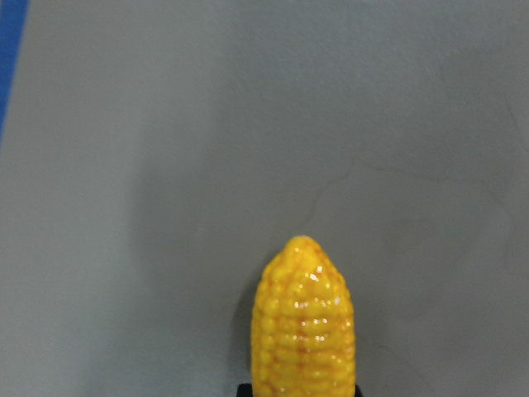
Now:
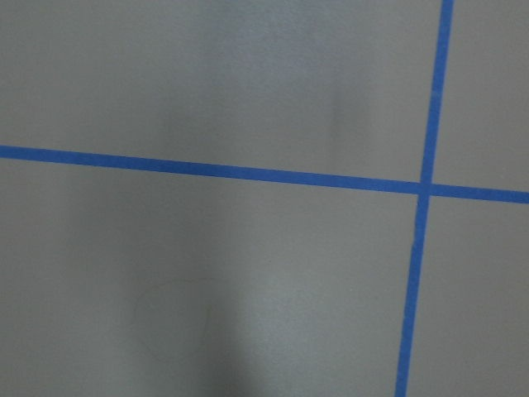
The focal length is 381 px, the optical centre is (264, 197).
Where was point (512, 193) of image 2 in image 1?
out of view
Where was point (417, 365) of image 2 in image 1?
out of view
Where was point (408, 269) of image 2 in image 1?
out of view
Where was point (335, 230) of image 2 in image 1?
out of view
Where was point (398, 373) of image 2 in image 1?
out of view
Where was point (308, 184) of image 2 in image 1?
out of view
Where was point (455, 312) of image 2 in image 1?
out of view
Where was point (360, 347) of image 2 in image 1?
out of view
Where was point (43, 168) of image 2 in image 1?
out of view
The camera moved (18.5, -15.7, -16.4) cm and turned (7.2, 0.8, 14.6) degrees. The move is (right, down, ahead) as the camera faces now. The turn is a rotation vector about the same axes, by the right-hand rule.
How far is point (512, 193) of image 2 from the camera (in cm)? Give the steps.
Same point in image 1: out of view, so can't triangulate
Depth ≈ 31.5 cm
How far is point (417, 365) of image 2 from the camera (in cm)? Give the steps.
Same point in image 1: out of view, so can't triangulate
Depth ≈ 32.0 cm
